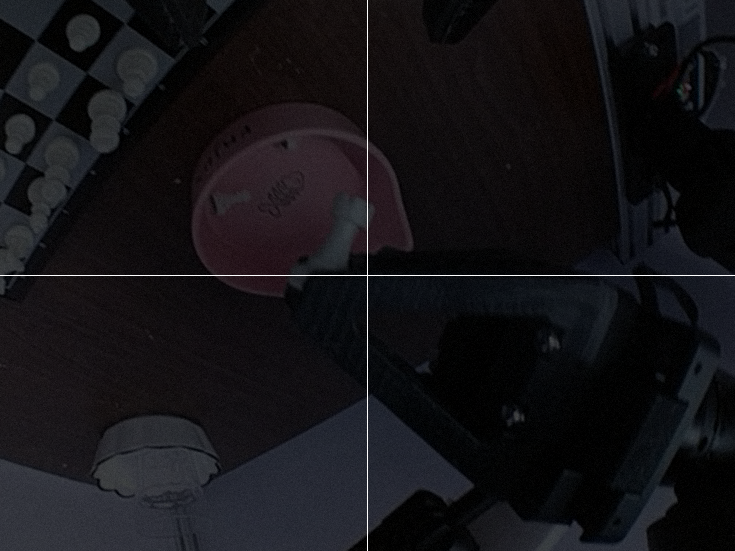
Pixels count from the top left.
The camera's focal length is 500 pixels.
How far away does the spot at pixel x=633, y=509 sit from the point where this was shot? 110 millimeters
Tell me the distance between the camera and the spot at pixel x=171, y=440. 434 millimeters
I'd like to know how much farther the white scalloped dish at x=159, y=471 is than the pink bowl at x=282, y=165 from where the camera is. 167 millimeters
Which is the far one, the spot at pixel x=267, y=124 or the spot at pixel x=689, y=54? the spot at pixel x=689, y=54
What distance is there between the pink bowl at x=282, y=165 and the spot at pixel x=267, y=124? 43 millimeters
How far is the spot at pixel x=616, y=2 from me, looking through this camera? 289 millimeters
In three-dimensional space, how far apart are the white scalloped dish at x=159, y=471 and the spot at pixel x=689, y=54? 644 millimeters
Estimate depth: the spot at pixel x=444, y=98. 309 millimeters
